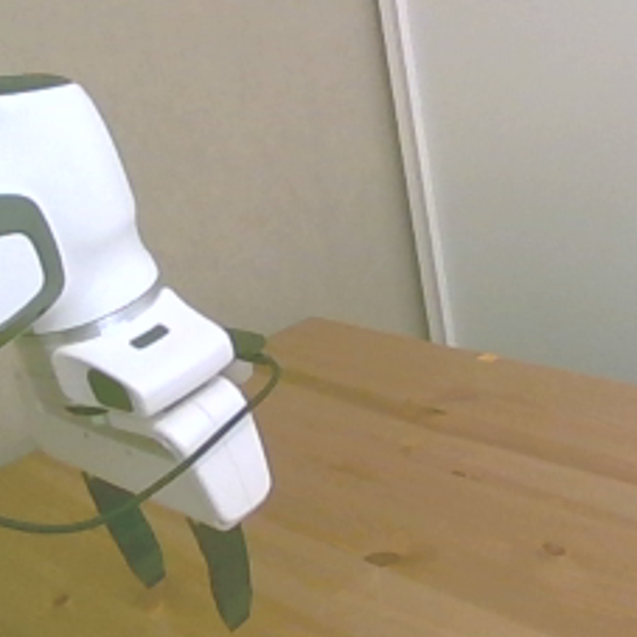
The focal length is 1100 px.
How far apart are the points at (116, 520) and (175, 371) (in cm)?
18.5
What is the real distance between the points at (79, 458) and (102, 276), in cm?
15.7
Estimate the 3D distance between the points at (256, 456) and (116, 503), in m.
0.152
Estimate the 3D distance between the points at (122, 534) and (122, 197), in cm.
24.6
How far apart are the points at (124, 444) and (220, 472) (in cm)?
8.1
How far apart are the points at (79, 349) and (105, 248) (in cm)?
5.6
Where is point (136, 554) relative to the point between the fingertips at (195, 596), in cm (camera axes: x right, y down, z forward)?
-4.1, -2.3, 1.1
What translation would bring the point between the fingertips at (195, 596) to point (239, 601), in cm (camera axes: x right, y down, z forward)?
3.6, -0.9, -3.5
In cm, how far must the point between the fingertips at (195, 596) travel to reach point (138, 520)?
6.1
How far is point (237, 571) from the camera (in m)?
0.664
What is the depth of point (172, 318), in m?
0.621
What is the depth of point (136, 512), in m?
0.716
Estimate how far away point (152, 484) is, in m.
0.636
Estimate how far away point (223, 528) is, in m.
0.646
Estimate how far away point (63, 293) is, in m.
0.568
